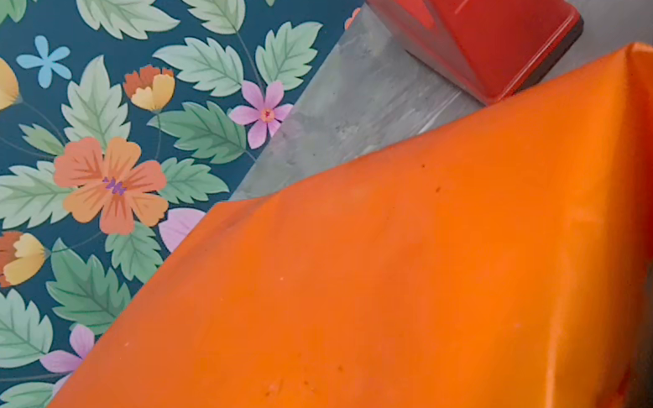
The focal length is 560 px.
- Which one is more in the foreground, the surface at <498, 296> or the red tape dispenser at <468, 2>?
- the surface at <498, 296>
- Answer this for the image: the surface at <569, 355> closer to the camera than the surface at <425, 177>?
- yes
- Which is closer to the camera if you compare the surface at <613, 339> and the surface at <427, 81>?
- The surface at <613, 339> is closer.
- How far from the camera would you say the surface at <436, 102> is (centimeters)?
- Approximately 33.5cm.
